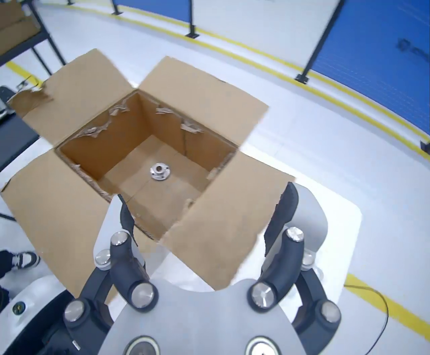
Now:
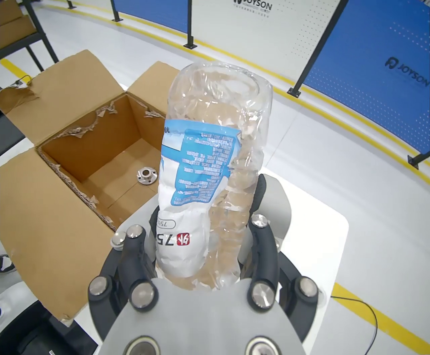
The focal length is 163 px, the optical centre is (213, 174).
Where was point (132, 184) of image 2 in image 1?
[146, 180]
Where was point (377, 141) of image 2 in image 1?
[389, 127]
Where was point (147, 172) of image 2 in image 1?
[160, 168]
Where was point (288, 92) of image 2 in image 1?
[296, 78]
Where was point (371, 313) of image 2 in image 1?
[382, 301]
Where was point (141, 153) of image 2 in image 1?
[153, 149]
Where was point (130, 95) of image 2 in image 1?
[140, 92]
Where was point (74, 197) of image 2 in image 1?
[96, 195]
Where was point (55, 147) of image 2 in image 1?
[72, 148]
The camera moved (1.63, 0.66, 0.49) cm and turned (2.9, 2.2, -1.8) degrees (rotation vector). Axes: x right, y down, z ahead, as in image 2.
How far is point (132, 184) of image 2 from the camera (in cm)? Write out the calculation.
Match in image 1: (146, 180)
Lens distortion: small
Corrected for the turn = (146, 180) rotated by (-2.9, -2.2, 1.8) degrees = (138, 186)
Parallax in x = 138 - 132 = 6 px, too small to triangulate
Estimated depth ≈ 44.5 cm
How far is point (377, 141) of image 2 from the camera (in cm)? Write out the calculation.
Match in image 1: (389, 127)
Lens distortion: too large to triangulate
Estimated depth ≈ 155.4 cm
